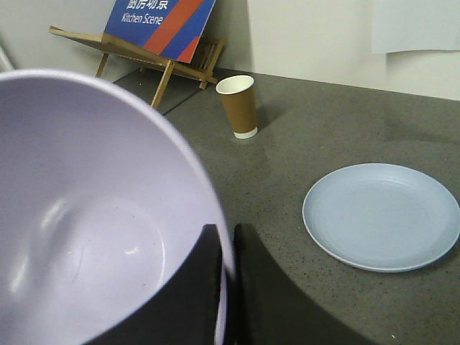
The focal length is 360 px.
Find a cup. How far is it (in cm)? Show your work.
Location: (235, 90)
Edges: (234, 76), (239, 138)
Apparent size = sqrt((239 - 234)^2 + (138 - 76)^2) = 62 px
True size: about 14.1 cm
Depth = focal length * true size / apparent size = 360 * 14.1 / 62 = 81.9 cm
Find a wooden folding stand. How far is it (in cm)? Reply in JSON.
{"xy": [200, 70], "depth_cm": 114.4}
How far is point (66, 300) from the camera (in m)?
0.15
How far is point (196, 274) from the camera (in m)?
0.09
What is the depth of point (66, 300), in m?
0.15
